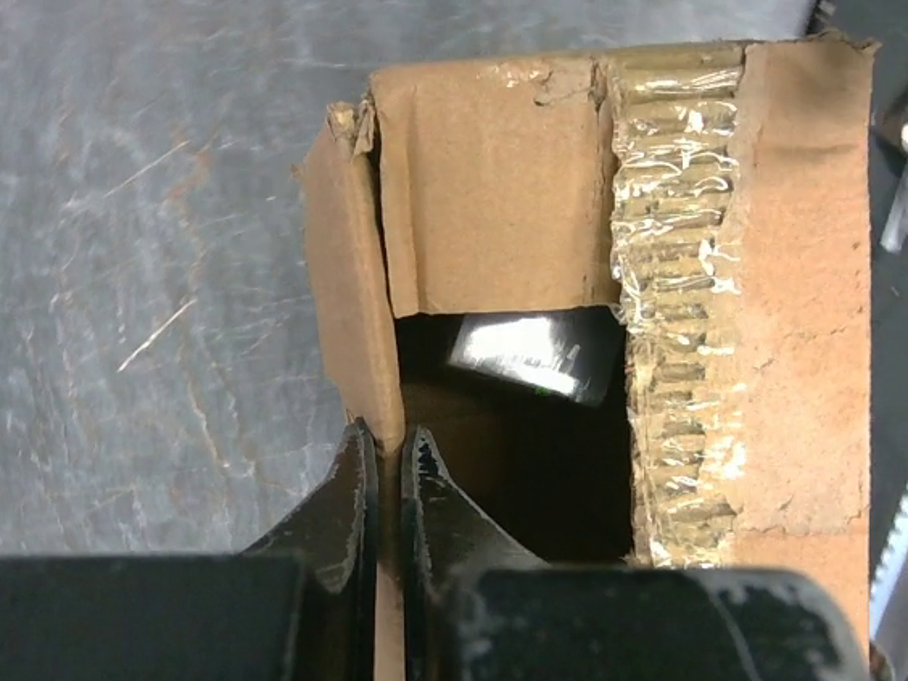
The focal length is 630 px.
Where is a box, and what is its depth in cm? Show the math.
Position in the image: (691, 176)
Opposite edges: (347, 406), (868, 363)
Apparent size = sqrt((868 - 347)^2 + (406 - 363)^2) = 523 px
Real size ≈ 11.1 cm
Distance = focal length * real size / apparent size = 630 * 11.1 / 523 = 13.4 cm
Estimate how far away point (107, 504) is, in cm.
40.4
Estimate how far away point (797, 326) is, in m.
0.130
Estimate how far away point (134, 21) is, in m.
0.343
